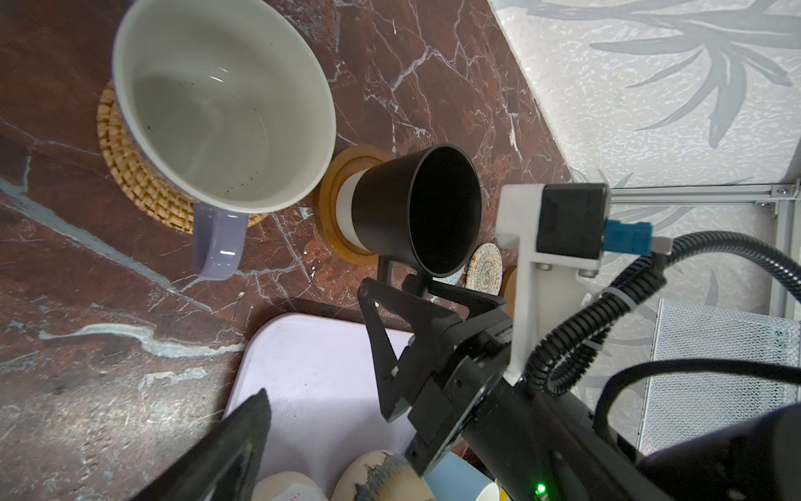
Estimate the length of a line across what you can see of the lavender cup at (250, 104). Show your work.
Actual size ≈ 8.8 cm
Opposite edges: (143, 158), (321, 69)
Size in pixels = sqrt((321 - 143)^2 + (158 - 69)^2) = 199 px
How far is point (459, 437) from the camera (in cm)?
14.9
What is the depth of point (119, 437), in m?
0.176
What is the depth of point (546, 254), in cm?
12.6
